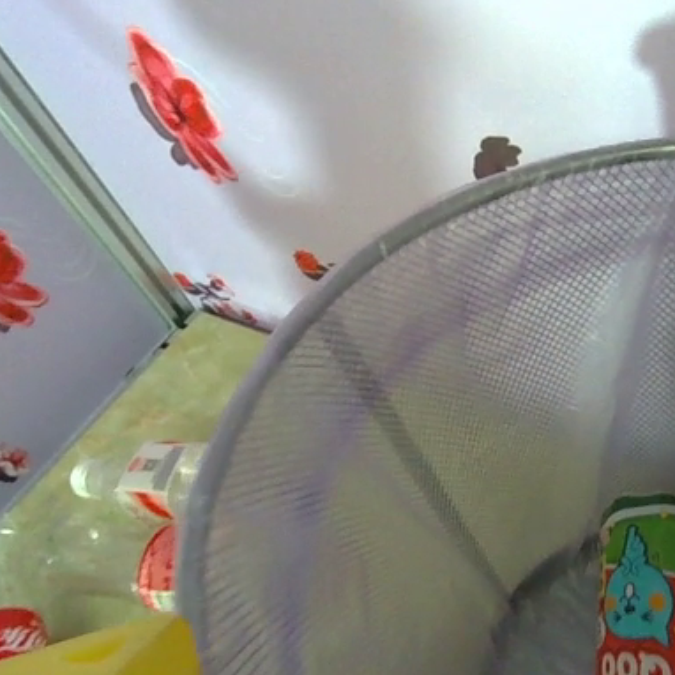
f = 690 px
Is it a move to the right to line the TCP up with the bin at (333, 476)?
No.
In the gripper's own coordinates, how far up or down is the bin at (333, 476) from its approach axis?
The TCP, moving up or down in the gripper's own frame to center on the bin at (333, 476), needs to go 7.3 centimetres down.
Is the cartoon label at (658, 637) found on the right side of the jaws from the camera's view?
Yes.
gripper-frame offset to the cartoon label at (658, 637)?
The hand-frame displacement from the fingertips to the cartoon label at (658, 637) is 10.6 centimetres right, 18.9 centimetres down and 18.4 centimetres forward.
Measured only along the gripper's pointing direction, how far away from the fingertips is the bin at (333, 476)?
The forward distance from the fingertips along the gripper's pointing direction to the bin at (333, 476) is 15.2 centimetres.
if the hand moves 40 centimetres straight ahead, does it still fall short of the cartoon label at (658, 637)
No.
